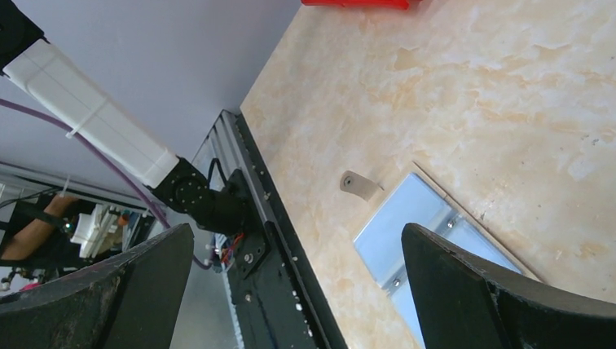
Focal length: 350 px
Tell me the distance from the viewpoint to the spot at pixel x=508, y=54. [millimeters] Roughly is fine.
303
i need the depth for the spot at pixel x=60, y=206
[millimeters] Roughly is fine.
1355
Give the depth of the spot at pixel x=258, y=148 relative to the camera. [millimeters] Roughly is fine.
602
Estimate the camera's range to the spot at pixel x=538, y=203. [millimeters] Roughly is fine.
250
I need to know: is the spot at pixel x=475, y=130 nearer the camera than the spot at pixel x=603, y=124 is? (yes/no)
No.
dist the spot at pixel x=603, y=124 to the spot at pixel x=475, y=130? [millimeters] Roughly is fine.
88
